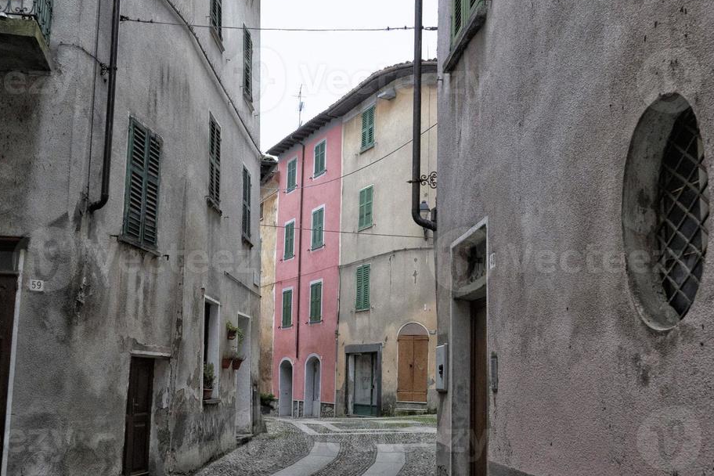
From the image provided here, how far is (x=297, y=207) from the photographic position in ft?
93.0

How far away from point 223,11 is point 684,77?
1077cm

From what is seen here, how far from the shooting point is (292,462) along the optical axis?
11721 mm

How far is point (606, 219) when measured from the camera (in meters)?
3.76

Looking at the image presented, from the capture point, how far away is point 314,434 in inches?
640

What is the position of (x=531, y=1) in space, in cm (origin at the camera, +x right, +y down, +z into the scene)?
(110, -150, 504)

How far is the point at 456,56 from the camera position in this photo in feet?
23.3

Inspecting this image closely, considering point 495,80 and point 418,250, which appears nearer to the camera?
point 495,80

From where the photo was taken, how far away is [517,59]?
17.3ft

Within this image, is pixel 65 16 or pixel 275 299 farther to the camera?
pixel 275 299

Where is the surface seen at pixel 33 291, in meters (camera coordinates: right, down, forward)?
(-3.13, 0.52, 7.20)

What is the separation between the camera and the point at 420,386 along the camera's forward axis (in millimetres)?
21778

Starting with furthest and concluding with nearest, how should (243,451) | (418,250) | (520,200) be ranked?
(418,250) → (243,451) → (520,200)

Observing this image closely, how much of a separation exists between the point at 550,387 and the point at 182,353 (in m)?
6.78

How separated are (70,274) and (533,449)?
4849mm

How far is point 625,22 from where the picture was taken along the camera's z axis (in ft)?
12.0

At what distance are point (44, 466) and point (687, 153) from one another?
245 inches

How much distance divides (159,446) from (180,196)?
11.0 feet

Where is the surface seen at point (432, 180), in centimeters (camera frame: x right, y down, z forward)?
(179, -137, 1868)

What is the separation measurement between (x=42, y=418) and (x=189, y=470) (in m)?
3.42

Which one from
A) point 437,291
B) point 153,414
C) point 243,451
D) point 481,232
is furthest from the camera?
point 243,451

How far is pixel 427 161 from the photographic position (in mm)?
21448

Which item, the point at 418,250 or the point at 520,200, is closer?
the point at 520,200
